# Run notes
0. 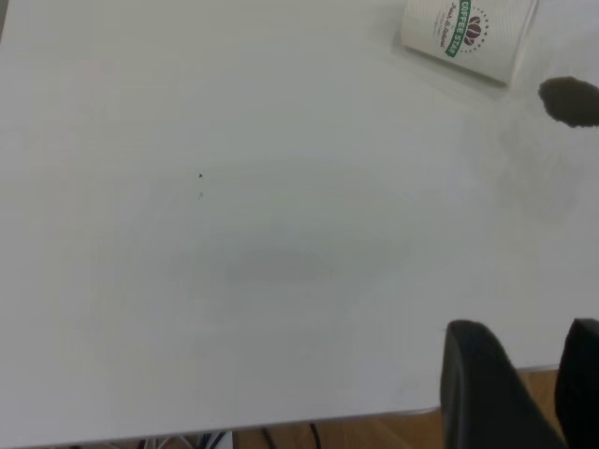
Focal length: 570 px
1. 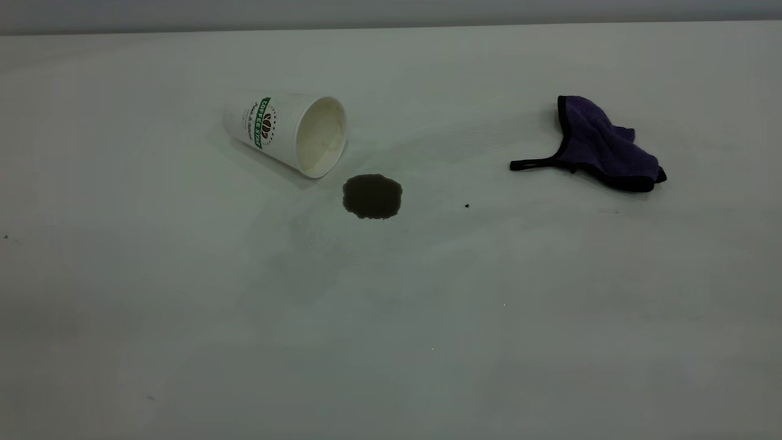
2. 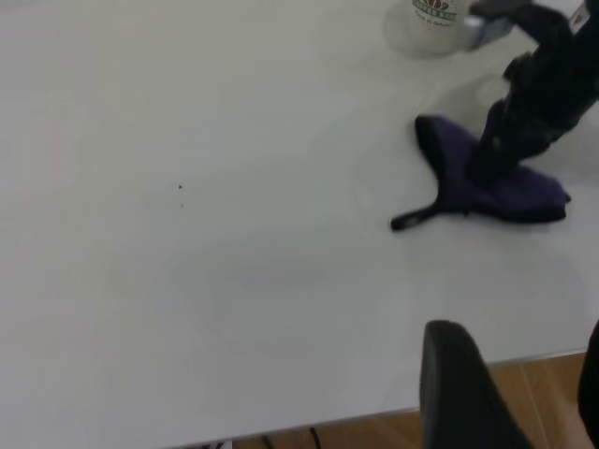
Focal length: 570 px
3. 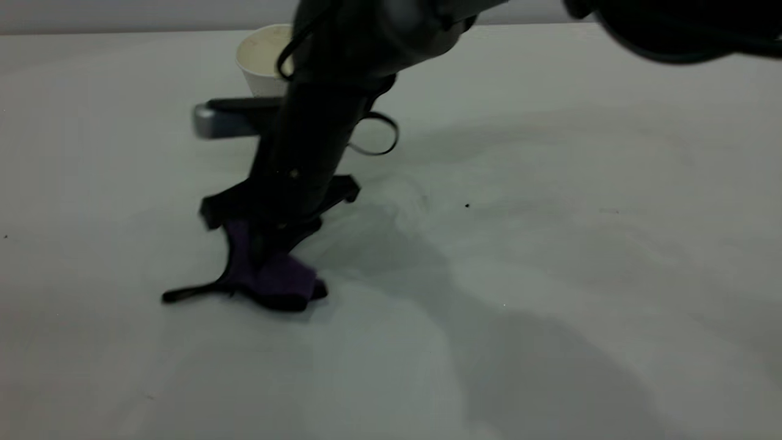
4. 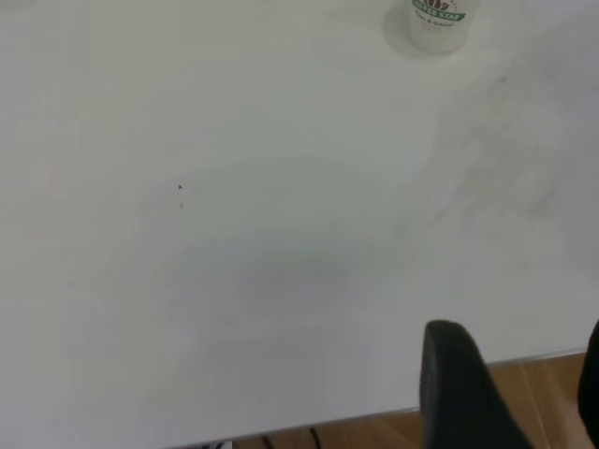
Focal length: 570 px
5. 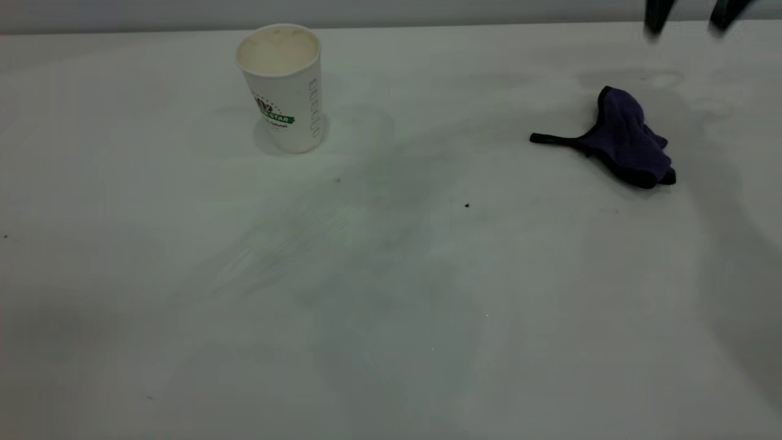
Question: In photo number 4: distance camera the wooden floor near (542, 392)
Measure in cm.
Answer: 131.0cm

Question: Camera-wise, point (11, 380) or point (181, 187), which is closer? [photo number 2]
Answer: point (11, 380)

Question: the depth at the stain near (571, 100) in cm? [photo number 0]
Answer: 58.7cm

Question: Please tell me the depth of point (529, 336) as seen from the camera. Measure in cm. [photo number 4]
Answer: 47.9cm

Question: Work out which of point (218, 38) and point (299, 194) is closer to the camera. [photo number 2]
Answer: point (299, 194)

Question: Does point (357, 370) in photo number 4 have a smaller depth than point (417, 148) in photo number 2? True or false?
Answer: true

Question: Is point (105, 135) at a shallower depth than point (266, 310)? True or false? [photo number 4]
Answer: false

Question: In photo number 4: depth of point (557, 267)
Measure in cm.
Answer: 50.6cm

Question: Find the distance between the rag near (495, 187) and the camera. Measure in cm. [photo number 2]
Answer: 52.8cm

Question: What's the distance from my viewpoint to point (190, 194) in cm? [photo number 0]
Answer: 54.7cm

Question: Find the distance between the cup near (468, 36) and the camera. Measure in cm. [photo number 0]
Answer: 56.5cm

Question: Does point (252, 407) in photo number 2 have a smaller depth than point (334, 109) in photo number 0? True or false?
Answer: true

